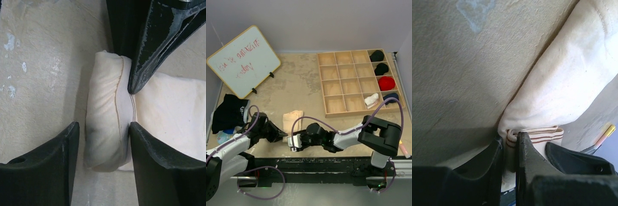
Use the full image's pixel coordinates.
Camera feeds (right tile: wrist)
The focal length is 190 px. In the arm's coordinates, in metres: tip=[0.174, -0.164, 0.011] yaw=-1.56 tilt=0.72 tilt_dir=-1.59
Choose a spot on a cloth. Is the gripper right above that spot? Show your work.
Cloth: pixel (571, 78)
Spot straight below the gripper: (508, 129)
Error right in the image ≈ 0.046 m
Error up in the image ≈ 0.043 m
Image right, in the arm's axes = (cos(yaw), sin(yaw)) = (cos(-1.56), sin(-1.56)) = (0.011, -1.000)
Image up, in the arm's axes = (-sin(yaw), cos(yaw)) = (1.000, 0.011)
Move = error right · image right + error up · image up = 0.046 · (0.011, -1.000) + 0.043 · (1.000, 0.011) = (0.044, -0.046) m
Target = tip + move = (0.174, -0.164) + (0.044, -0.046) = (0.218, -0.210) m
Length of the move = √(0.044² + (-0.046)²) = 0.064 m
Lined up (within 0.02 m)? 0.064 ≥ 0.02, so no
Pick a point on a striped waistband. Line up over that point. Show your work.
Striped waistband: pixel (541, 135)
Spot straight below the gripper: (508, 129)
Error right in the image ≈ 0.023 m
Error up in the image ≈ -0.013 m
Image right, in the arm's axes = (cos(yaw), sin(yaw)) = (cos(-1.56), sin(-1.56)) = (0.011, -1.000)
Image up, in the arm's axes = (-sin(yaw), cos(yaw)) = (1.000, 0.011)
Move = error right · image right + error up · image up = 0.023 · (0.011, -1.000) + (-0.013) · (1.000, 0.011) = (-0.013, -0.023) m
Target = tip + move = (0.174, -0.164) + (-0.013, -0.023) = (0.161, -0.187) m
Length of the move = √((-0.013)² + (-0.023)²) = 0.026 m
Lined up already (within 0.02 m)? 0.026 ≥ 0.02, so no
